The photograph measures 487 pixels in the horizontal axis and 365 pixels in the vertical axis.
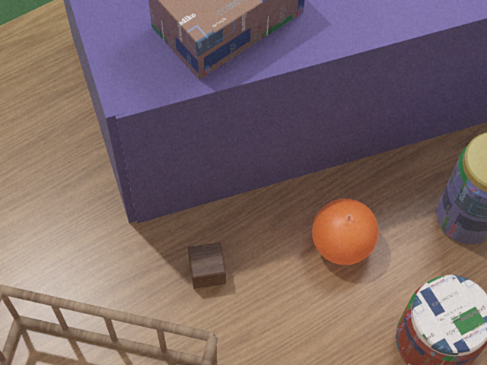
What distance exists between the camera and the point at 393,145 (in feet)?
3.742

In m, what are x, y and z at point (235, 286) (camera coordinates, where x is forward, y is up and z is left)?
(1.071, -0.115, 0.009)

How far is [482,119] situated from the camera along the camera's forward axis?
1.158m

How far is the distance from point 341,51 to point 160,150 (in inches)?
8.03

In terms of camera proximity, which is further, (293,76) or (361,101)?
(361,101)

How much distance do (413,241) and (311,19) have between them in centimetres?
30.2

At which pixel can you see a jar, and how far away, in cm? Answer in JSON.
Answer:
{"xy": [444, 323], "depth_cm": 95.8}

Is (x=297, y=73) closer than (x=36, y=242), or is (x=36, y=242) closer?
(x=297, y=73)

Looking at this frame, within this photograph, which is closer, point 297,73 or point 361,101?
point 297,73

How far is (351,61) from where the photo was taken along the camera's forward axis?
3.072ft

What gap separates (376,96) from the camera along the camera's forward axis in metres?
1.017

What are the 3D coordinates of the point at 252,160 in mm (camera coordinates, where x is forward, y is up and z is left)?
(1056, 24, -10)

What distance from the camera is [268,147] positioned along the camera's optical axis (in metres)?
1.041

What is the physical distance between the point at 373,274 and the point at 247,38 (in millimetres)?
324

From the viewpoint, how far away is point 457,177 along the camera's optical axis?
100.8cm

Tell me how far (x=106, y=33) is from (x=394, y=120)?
34.4 centimetres

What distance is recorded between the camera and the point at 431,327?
0.956 meters

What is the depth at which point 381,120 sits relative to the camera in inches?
42.17
